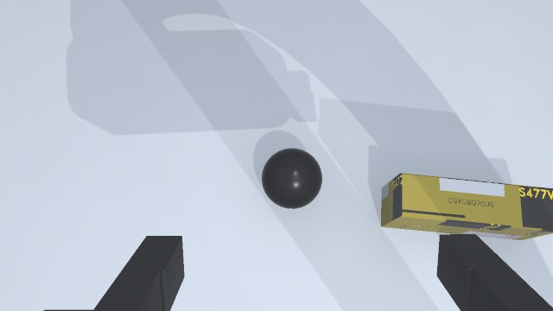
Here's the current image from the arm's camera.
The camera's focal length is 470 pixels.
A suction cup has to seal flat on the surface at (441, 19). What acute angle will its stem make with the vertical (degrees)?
0°.
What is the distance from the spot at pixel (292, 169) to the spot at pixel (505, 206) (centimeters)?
13.4 cm.
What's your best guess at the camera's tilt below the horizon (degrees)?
72°.
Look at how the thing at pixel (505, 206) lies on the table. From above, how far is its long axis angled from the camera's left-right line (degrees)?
5°.
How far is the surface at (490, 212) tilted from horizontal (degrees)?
0°.
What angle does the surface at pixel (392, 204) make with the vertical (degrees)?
0°.
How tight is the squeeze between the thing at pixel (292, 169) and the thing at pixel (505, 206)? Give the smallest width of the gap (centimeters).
4.6 cm.
